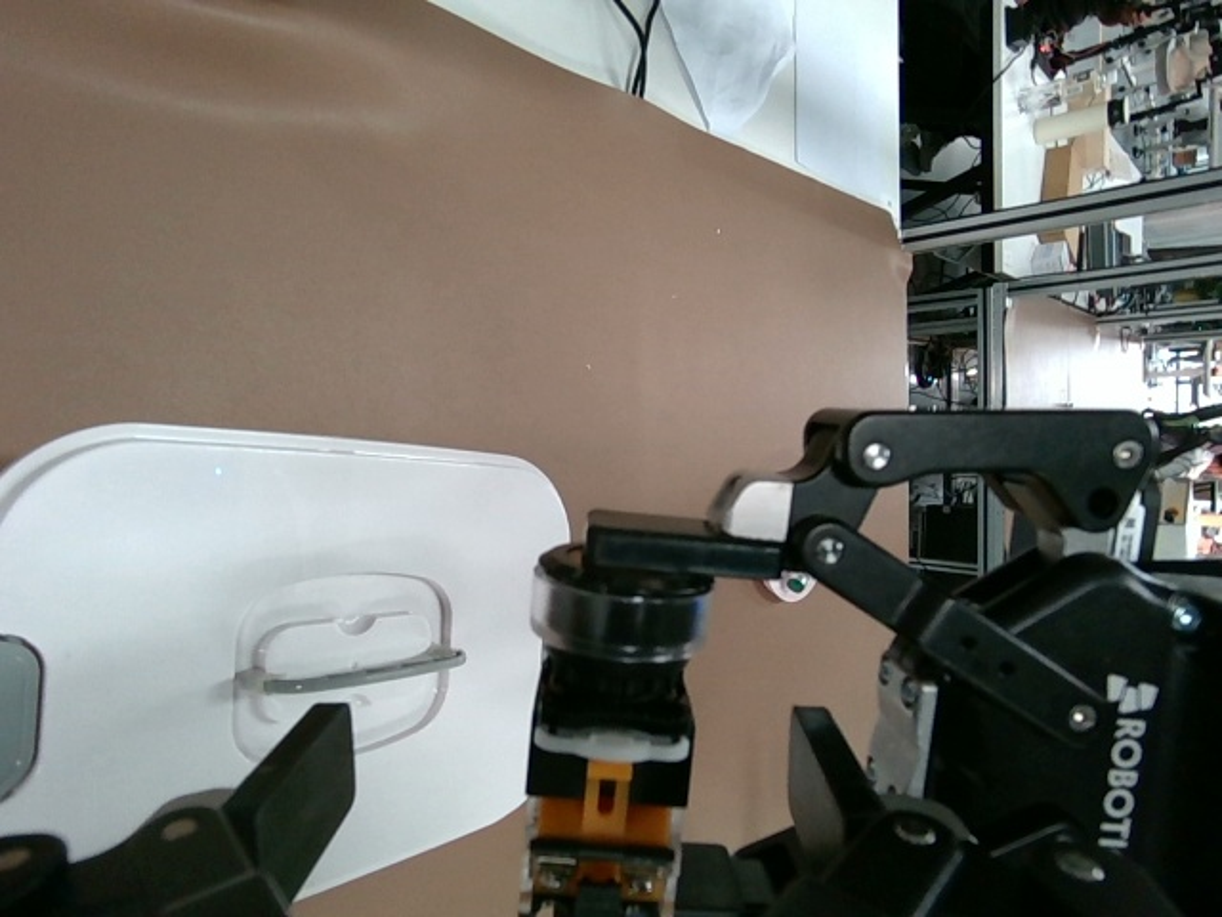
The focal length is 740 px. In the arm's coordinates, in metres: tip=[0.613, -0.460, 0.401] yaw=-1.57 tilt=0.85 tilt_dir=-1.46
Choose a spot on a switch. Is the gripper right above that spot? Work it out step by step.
Switch: pixel (611, 747)
Spot straight below the gripper: (570, 746)
Error right in the picture ≈ -0.007 m (as if seen from straight overhead; perspective puts the point's pixel right of the landing spot)
Error up in the picture ≈ 0.006 m
Picture right, in the arm's axes = (cos(yaw), sin(yaw)) = (cos(-1.57), sin(-1.57)) = (0.001, -1.000)
Picture up, in the arm's axes = (-sin(yaw), cos(yaw)) = (1.000, 0.001)
Move = error right × picture right + error up × picture up = -0.007 × (0.001, -1.000) + 0.006 × (1.000, 0.001) = (0.006, 0.007) m
Target = tip + move = (0.613, -0.460) + (0.006, 0.007) = (0.619, -0.453) m
Distance to move = √(0.006² + 0.007²) = 0.009 m
Lined up (within 0.02 m)? 0.009 < 0.02, so yes
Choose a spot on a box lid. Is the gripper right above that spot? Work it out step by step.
Box lid: pixel (172, 572)
Spot straight below the gripper: (570, 746)
Error right in the picture ≈ -0.003 m
Error up in the picture ≈ 0.018 m
Picture right, in the arm's axes = (cos(yaw), sin(yaw)) = (cos(-1.57), sin(-1.57)) = (0.001, -1.000)
Picture up, in the arm's axes = (-sin(yaw), cos(yaw)) = (1.000, 0.001)
Move = error right × picture right + error up × picture up = -0.003 × (0.001, -1.000) + 0.018 × (1.000, 0.001) = (0.018, 0.003) m
Target = tip + move = (0.613, -0.460) + (0.018, 0.003) = (0.631, -0.457) m
Distance to move = √(0.018² + 0.003²) = 0.018 m
Lined up (within 0.02 m)? 0.018 < 0.02, so yes
